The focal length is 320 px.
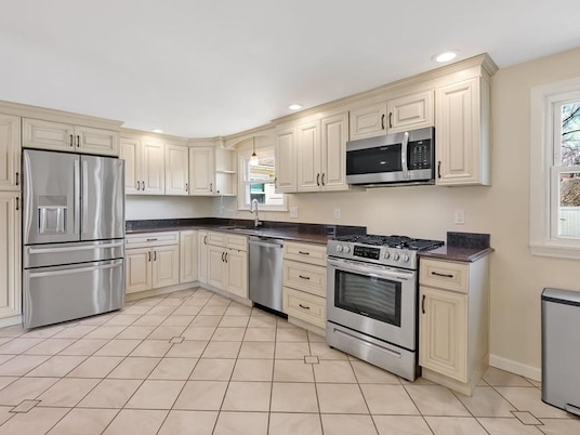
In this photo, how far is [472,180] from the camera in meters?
2.39

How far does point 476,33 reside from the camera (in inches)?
79.0

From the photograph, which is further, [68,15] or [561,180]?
[561,180]

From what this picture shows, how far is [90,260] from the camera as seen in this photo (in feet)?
11.4

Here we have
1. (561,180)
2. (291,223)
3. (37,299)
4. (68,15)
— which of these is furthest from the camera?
(291,223)

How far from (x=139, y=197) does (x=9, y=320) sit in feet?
7.00

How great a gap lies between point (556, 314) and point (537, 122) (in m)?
1.34

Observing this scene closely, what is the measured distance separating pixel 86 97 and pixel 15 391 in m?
2.51

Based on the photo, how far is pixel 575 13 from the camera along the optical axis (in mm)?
1830

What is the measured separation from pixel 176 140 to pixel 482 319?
4405 mm

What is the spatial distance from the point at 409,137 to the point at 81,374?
3.14 m

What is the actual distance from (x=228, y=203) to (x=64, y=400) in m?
3.57

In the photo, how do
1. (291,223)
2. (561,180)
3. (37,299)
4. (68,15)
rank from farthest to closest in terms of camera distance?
(291,223) > (37,299) > (561,180) > (68,15)

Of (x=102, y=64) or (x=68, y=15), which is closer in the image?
(x=68, y=15)

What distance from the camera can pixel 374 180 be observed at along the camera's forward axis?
2882mm

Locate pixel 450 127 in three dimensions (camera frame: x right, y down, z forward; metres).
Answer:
(1.23, -0.70, 2.48)

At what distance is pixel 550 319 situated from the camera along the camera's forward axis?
2.06 meters

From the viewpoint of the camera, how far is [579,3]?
1.75 meters

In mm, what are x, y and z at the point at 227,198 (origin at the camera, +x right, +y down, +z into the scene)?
(-1044, -316, 5277)

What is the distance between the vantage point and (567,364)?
6.53 ft

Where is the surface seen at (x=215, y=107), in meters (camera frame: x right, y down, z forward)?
(-0.81, -1.19, 3.41)

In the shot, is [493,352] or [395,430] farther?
[493,352]

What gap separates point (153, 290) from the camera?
4306 mm
